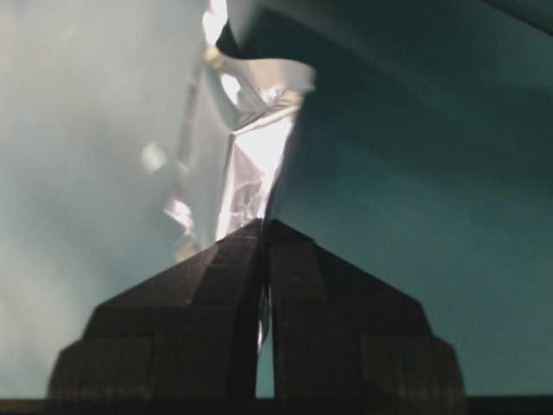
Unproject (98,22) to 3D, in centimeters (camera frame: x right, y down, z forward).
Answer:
(-10.0, -11.2, 32.4)

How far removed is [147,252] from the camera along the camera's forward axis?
316mm

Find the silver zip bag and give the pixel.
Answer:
(238, 165)

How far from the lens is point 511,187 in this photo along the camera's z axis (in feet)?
0.672

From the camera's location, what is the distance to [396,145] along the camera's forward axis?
22.8cm

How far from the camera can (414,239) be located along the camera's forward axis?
228mm

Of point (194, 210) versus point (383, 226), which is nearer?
point (383, 226)

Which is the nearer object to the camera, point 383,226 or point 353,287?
point 353,287

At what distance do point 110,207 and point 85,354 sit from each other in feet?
0.861

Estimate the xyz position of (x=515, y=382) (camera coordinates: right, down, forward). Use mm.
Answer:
(91, 63, 211)

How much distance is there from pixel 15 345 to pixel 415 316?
1.250 feet

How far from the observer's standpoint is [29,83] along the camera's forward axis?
0.367 metres

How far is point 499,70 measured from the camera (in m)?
0.203

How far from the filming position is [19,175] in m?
0.382

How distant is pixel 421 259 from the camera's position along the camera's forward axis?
0.744 ft

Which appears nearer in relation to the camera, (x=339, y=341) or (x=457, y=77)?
(x=339, y=341)

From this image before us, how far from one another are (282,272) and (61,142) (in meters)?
0.284

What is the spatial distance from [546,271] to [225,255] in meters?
0.135
